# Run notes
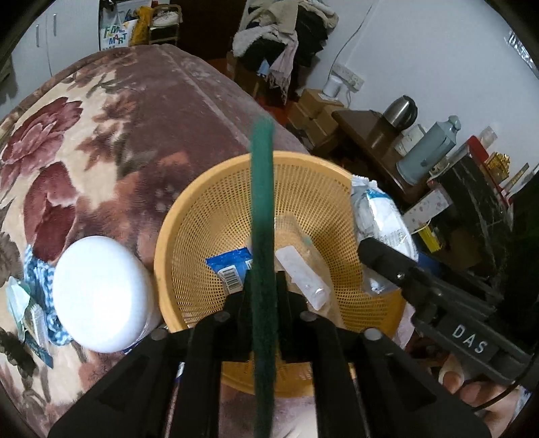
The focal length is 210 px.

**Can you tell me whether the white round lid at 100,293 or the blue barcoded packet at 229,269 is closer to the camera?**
the white round lid

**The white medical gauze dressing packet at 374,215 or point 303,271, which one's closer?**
the white medical gauze dressing packet at 374,215

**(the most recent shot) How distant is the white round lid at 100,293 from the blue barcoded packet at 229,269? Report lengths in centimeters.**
16 centimeters

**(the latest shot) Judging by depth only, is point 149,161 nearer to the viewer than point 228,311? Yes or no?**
no

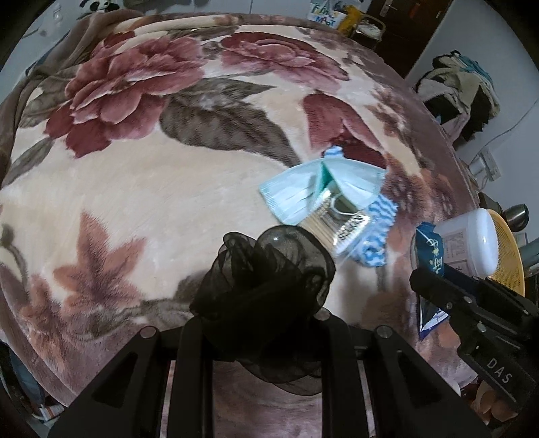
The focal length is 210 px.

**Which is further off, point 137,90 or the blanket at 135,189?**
point 137,90

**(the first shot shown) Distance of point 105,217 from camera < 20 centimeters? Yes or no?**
no

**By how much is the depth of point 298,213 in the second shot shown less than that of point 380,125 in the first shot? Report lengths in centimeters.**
68 centimeters

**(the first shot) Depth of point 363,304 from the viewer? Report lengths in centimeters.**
24 centimeters

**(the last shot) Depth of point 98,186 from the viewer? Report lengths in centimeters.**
23 centimeters

